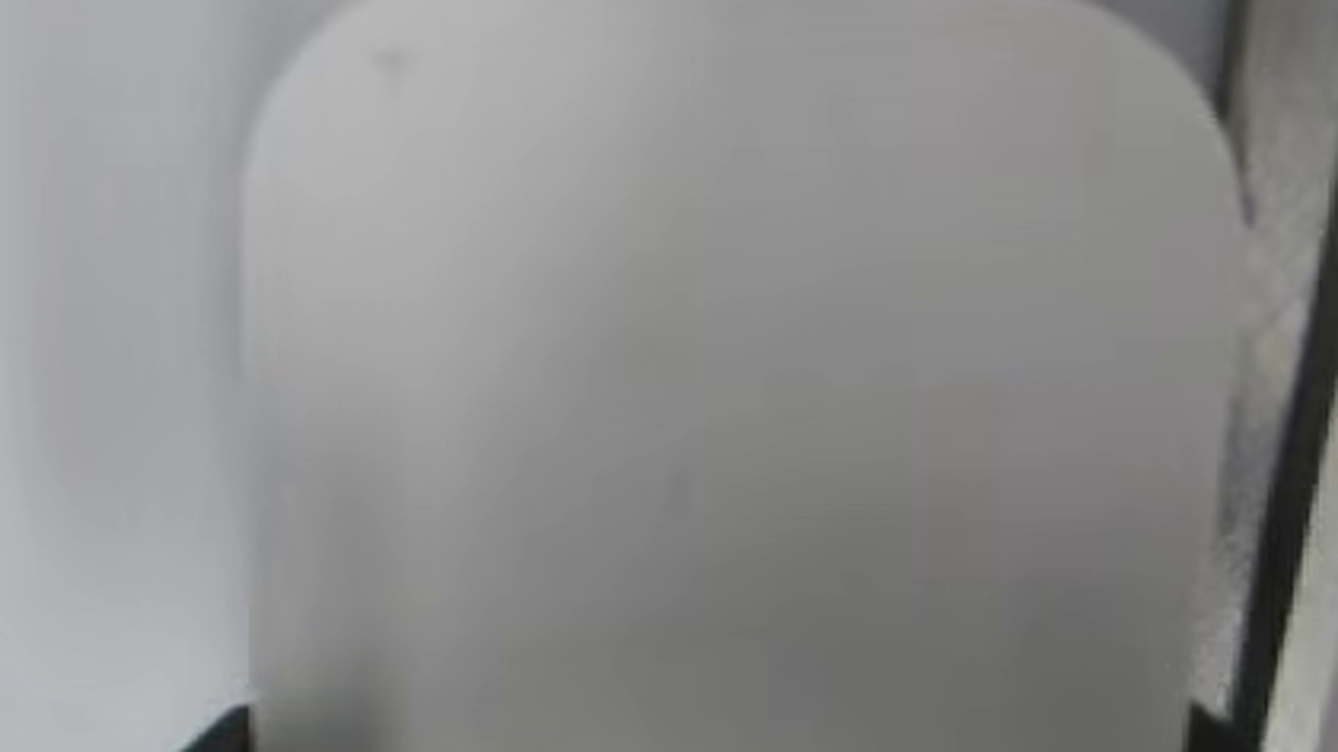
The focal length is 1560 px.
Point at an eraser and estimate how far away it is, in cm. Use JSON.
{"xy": [724, 635], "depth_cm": 10.1}
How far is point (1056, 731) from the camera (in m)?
0.101
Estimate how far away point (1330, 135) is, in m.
0.131
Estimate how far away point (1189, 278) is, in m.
0.095
